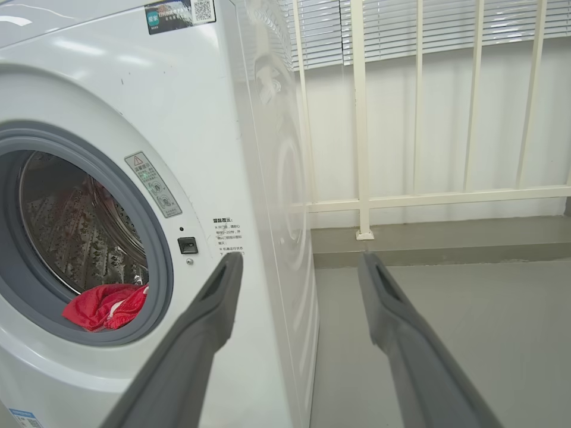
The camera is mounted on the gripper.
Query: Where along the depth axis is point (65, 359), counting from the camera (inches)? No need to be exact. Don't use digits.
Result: nineteen inches
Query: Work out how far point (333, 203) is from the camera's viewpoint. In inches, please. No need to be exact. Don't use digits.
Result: forty-four inches
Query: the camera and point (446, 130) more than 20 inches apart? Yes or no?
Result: yes
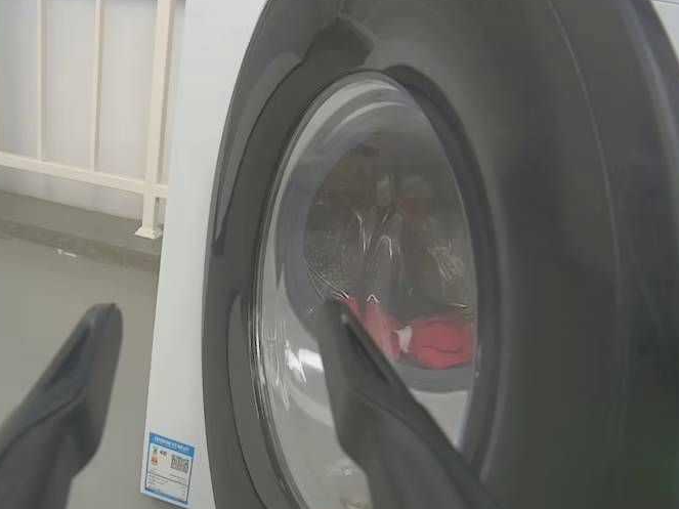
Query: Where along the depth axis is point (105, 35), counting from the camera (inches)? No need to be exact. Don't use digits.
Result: forty-four inches
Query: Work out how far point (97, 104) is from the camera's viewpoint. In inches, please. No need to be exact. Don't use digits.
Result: forty-seven inches
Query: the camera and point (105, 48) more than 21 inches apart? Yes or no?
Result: yes
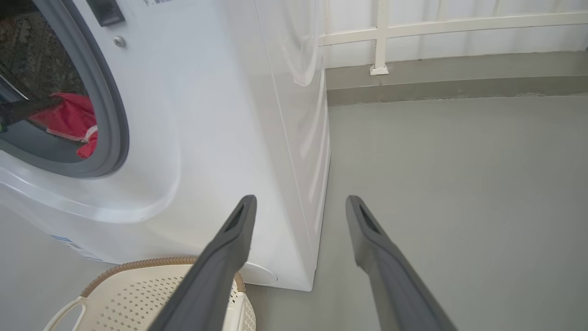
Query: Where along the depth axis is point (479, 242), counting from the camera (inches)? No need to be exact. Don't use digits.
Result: seventeen inches
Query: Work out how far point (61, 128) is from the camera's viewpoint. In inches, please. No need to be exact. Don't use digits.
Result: thirteen inches
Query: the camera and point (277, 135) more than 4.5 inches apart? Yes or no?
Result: yes
